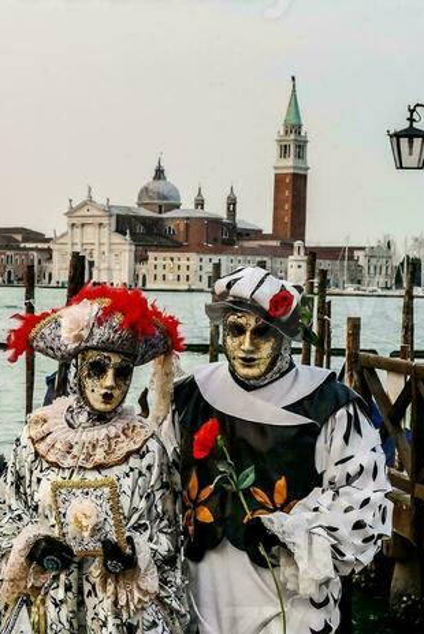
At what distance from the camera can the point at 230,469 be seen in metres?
2.90

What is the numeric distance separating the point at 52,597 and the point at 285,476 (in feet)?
1.87

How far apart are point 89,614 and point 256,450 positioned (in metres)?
0.51

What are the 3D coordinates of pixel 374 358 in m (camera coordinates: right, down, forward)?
(0.92, 0.24, 7.52)

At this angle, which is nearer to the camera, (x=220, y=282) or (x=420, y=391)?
(x=220, y=282)

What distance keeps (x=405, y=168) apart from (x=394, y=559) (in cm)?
332

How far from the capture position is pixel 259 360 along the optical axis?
292 centimetres

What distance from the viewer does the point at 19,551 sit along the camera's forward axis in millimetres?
2782

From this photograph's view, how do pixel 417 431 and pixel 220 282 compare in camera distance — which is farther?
pixel 417 431

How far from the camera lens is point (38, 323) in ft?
9.58

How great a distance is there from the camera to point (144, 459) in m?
2.81

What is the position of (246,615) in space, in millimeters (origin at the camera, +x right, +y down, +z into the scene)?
(76, 658, 2899)

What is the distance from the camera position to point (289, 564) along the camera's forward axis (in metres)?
2.88

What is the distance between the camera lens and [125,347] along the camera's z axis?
2.82 metres

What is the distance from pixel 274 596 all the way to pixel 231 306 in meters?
0.64

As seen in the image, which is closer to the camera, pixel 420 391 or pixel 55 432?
pixel 55 432

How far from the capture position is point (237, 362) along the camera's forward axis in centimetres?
295

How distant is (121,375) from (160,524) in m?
0.33

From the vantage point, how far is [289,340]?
297 centimetres

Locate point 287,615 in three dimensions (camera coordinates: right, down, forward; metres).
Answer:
(0.17, 0.66, 2.90)

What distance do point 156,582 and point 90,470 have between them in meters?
0.27
